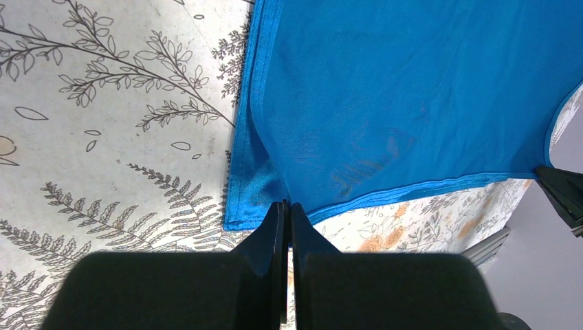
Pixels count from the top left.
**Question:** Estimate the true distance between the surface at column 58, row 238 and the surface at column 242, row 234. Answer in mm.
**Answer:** Estimated: 90 millimetres.

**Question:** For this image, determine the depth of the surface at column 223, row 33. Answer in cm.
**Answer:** About 12.0 centimetres from the camera.

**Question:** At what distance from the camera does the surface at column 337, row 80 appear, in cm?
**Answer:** Approximately 16.7 centimetres.

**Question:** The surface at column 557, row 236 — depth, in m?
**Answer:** Approximately 0.618 metres.

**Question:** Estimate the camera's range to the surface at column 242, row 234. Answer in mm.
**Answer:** Its depth is about 180 millimetres.

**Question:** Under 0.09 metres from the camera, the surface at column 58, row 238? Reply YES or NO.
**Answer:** NO

